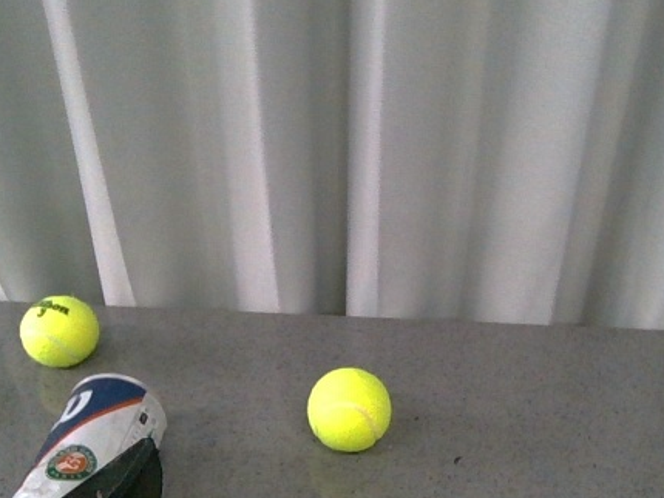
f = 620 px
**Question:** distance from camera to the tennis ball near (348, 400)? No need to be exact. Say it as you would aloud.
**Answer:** forty-eight centimetres

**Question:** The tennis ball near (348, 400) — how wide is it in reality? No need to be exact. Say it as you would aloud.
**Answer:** seven centimetres

